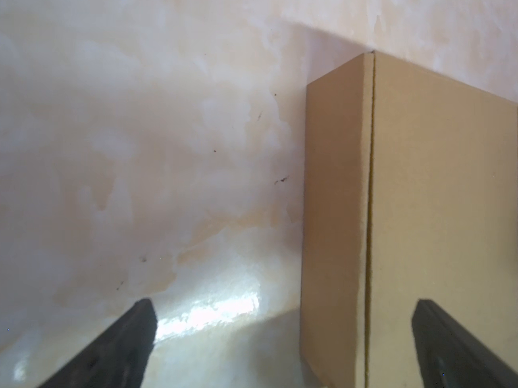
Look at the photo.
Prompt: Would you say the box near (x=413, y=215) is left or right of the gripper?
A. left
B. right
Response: B.

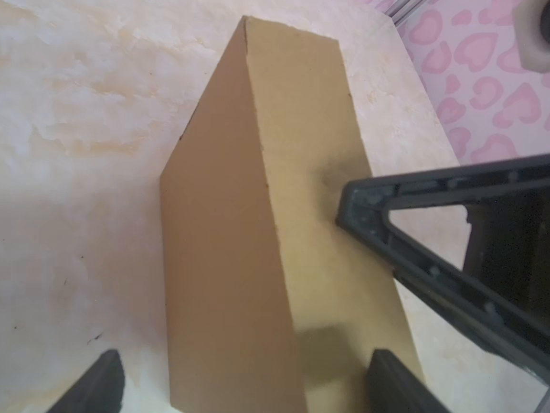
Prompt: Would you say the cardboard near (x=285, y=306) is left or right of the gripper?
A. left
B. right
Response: B.

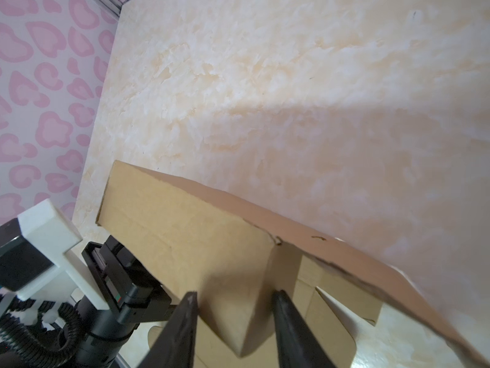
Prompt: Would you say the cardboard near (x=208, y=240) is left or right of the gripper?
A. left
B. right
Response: A.

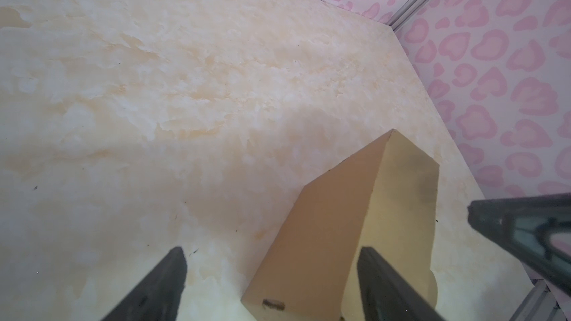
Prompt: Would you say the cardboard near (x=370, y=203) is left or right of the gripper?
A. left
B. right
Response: B.

